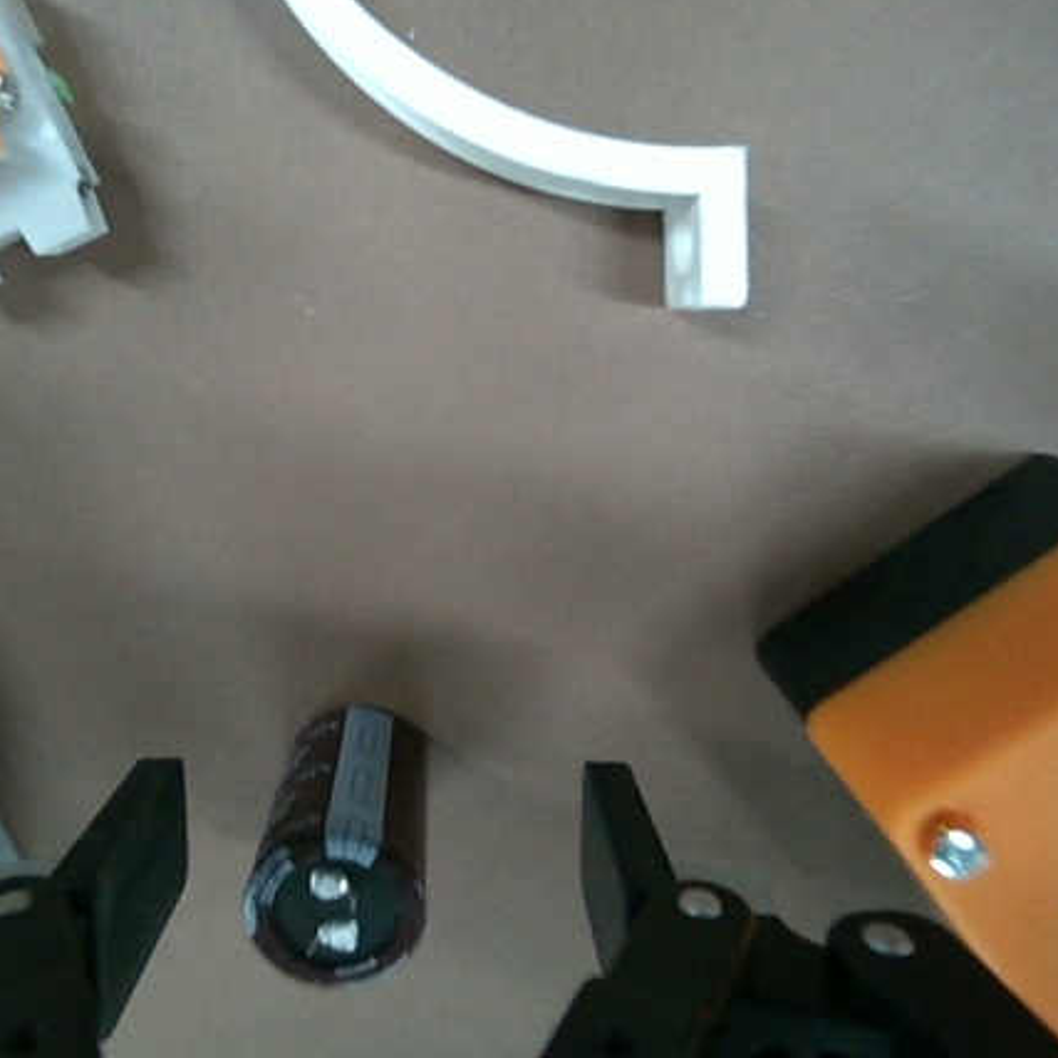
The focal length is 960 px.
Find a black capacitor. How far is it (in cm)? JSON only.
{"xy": [338, 898], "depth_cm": 15.2}
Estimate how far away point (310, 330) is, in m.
0.179
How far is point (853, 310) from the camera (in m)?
0.179
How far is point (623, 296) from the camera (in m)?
0.178
